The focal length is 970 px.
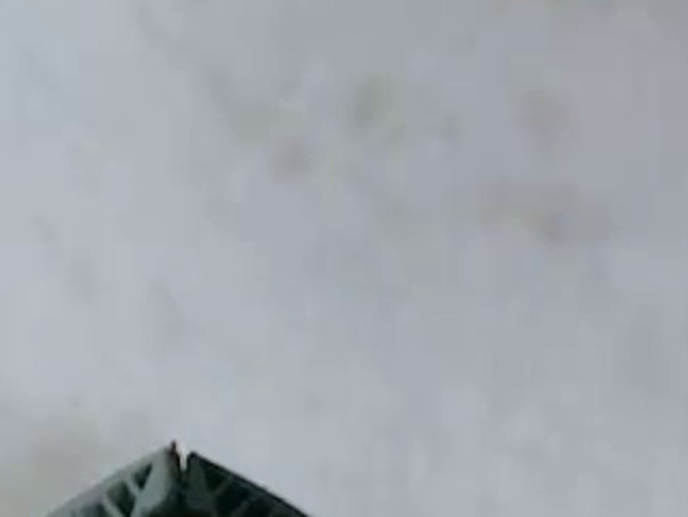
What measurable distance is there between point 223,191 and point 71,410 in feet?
0.133

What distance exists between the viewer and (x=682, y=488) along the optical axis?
147 millimetres

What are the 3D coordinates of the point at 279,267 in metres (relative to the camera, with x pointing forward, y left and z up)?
(0.147, 0.010, -0.001)

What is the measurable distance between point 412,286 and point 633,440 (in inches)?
1.50

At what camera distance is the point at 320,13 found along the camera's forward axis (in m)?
0.151

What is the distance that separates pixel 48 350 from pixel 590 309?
81 millimetres

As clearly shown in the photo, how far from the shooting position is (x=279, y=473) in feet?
0.471

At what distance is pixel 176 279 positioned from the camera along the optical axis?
0.478ft

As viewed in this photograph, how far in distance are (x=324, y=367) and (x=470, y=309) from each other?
23mm

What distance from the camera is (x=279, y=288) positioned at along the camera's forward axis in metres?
0.147

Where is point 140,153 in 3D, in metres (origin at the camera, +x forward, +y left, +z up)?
(0.147, 0.031, 0.016)

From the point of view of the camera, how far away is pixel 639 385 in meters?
0.148

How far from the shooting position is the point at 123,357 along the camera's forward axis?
14.4cm

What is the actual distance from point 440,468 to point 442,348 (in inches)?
0.69

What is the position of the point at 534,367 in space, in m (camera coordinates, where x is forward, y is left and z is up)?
(0.147, -0.028, -0.016)

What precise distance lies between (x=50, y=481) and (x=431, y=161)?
2.94 inches

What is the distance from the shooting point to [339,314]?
5.77 inches

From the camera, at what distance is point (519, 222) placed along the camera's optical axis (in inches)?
5.88
